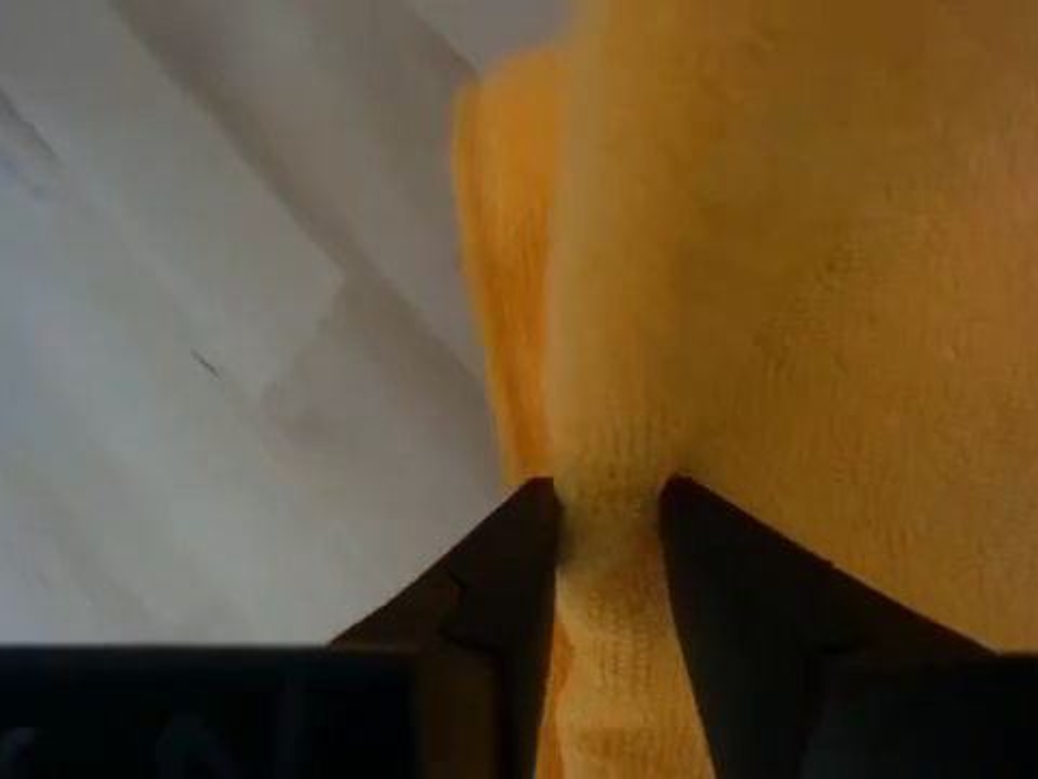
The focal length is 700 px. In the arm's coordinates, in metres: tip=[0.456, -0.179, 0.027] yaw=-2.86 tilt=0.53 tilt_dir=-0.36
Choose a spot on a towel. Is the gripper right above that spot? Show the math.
Towel: pixel (853, 219)
Where the gripper would land: (626, 516)
Offset right in the image ≈ 0.033 m
Offset up in the image ≈ 0.048 m
Image right, in the arm's axes = (cos(yaw), sin(yaw)) = (cos(-2.86), sin(-2.86)) = (-0.961, -0.278)
Image up, in the arm's axes = (-sin(yaw), cos(yaw)) = (0.278, -0.961)
Move = offset right · image right + offset up · image up = 0.033 · (-0.961, -0.278) + 0.048 · (0.278, -0.961) = (-0.018, -0.055) m
New position = tip + move = (0.456, -0.179) + (-0.018, -0.055) = (0.438, -0.234) m
Length of the move = √((-0.018)² + (-0.055)²) = 0.058 m
Lined up (within 0.02 m)? 0.058 ≥ 0.02, so no
